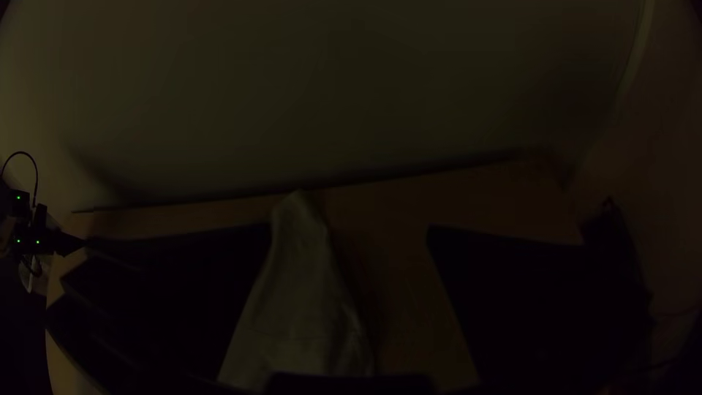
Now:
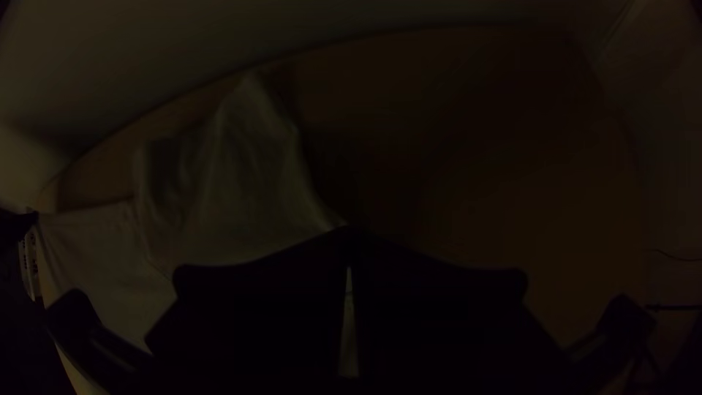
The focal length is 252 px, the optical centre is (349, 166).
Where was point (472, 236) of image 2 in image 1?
[444, 312]
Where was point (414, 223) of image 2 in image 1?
[409, 303]
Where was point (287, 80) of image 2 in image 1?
[335, 206]
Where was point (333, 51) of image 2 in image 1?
[367, 189]
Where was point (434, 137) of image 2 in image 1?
[426, 252]
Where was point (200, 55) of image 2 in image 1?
[270, 170]
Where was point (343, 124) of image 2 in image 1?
[370, 241]
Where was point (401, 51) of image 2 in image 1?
[412, 192]
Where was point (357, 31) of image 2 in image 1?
[384, 172]
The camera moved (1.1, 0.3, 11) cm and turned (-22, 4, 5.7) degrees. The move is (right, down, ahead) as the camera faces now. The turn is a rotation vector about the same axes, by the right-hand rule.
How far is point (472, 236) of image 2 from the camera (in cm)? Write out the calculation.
Match in image 1: (444, 312)
Lens distortion: too large to triangulate
Depth ~ 14.3 cm
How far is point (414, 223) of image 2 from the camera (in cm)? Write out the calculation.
Match in image 1: (409, 303)
Lens distortion: too large to triangulate
Depth ~ 15.0 cm
